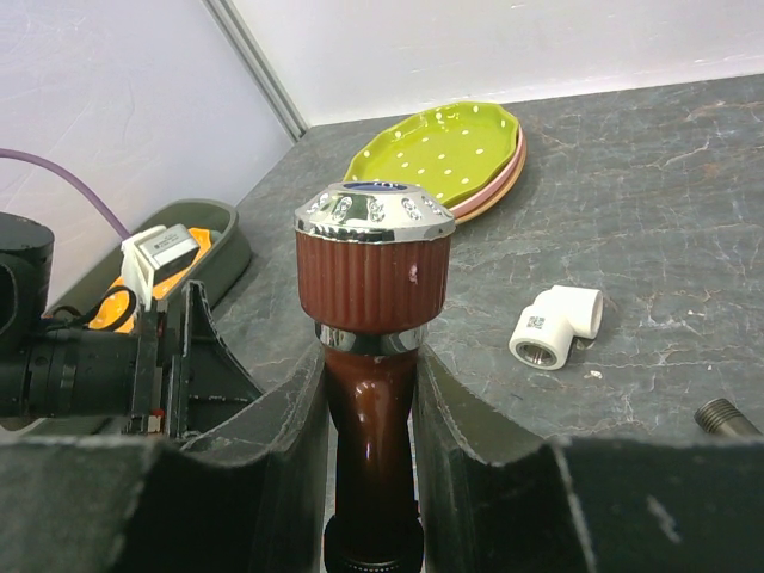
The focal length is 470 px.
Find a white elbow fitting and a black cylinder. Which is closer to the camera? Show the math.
White elbow fitting: at (564, 313), depth ≈ 30.7 cm
Black cylinder: at (73, 373), depth ≈ 25.6 cm
Comparison: 25.6 < 30.7
Closer: black cylinder
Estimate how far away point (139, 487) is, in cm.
3.3
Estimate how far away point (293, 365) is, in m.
0.44
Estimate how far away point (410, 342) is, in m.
0.11
